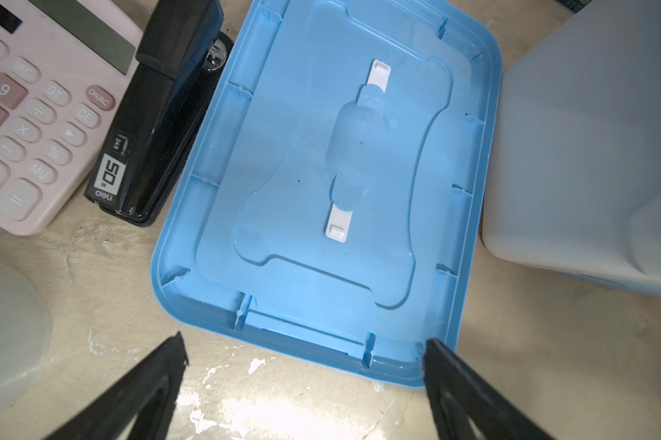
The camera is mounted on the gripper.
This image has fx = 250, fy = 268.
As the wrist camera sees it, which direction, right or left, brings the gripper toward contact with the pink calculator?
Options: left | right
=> left
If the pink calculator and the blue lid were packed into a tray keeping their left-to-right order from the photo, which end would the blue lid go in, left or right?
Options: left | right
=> right
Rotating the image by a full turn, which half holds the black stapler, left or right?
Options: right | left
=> left
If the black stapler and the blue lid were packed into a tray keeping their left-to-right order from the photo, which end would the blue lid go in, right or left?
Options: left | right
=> right
